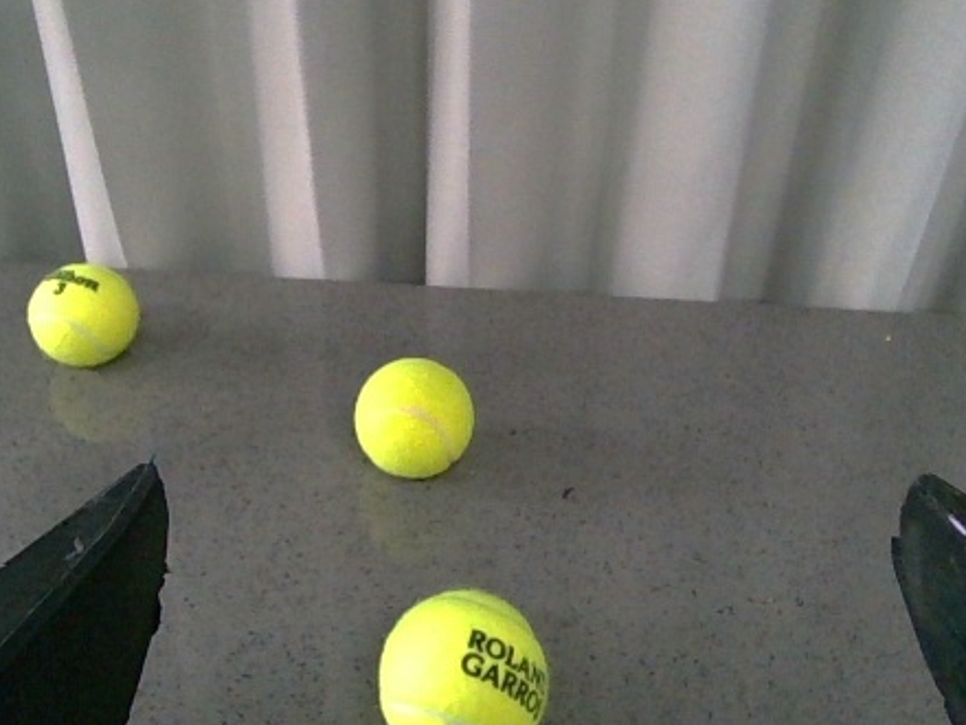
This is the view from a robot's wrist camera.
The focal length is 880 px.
Please report the distance between the fingertips and the tennis ball at pixel (462, 673). In centimetres, please. about 25.1 centimetres
